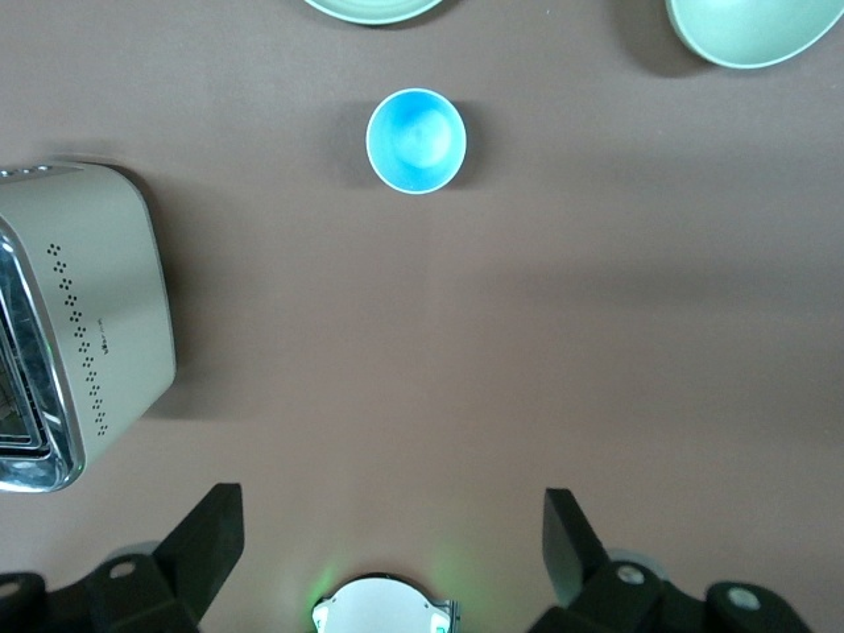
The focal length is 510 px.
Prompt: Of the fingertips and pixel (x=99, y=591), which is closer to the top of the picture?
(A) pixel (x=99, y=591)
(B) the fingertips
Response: B

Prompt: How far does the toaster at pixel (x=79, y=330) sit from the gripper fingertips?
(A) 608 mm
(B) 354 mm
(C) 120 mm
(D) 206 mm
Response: B

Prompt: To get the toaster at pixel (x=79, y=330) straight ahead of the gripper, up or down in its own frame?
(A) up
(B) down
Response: A

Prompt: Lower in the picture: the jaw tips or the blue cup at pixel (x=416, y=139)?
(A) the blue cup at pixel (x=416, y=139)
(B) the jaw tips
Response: B

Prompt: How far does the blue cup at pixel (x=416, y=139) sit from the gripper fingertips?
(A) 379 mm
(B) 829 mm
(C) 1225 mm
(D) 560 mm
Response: A

